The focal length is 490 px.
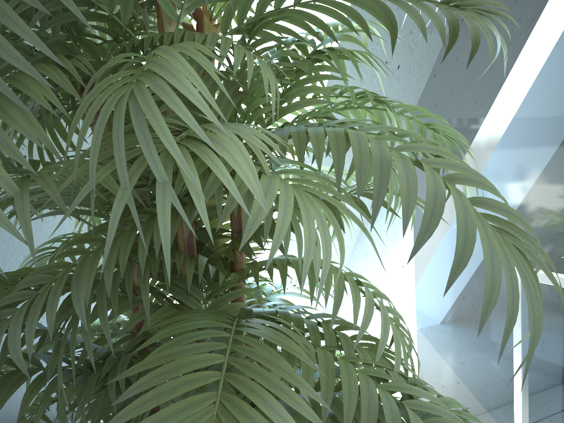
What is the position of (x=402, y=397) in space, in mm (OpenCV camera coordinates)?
(135, 208, 546)

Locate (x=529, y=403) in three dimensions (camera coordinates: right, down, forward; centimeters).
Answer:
(82, 63, 161)

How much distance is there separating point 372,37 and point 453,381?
134 centimetres

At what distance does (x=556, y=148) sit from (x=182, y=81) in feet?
4.65

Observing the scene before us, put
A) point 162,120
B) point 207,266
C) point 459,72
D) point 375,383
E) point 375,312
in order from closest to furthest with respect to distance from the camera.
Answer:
1. point 162,120
2. point 375,383
3. point 207,266
4. point 459,72
5. point 375,312

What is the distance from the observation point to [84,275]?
1.79ft

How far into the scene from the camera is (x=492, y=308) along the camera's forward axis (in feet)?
1.22

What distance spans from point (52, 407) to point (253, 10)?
2.16 metres

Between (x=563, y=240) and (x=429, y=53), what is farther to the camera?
(x=429, y=53)

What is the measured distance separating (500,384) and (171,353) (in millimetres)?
1614

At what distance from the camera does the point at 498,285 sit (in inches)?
14.7

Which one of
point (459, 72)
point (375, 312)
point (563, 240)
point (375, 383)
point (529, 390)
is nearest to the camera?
point (375, 383)

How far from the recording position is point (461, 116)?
5.76 ft

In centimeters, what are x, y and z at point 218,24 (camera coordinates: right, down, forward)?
(-11, -31, 82)

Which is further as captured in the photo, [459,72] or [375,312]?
[375,312]

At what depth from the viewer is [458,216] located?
1.27ft

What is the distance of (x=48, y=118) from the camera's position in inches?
33.8

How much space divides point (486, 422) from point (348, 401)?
1573mm

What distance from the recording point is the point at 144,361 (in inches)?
16.6

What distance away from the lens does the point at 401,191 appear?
41 cm

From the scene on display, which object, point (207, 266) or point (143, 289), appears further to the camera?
point (207, 266)

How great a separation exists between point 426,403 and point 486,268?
221mm

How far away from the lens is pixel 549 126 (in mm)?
1457
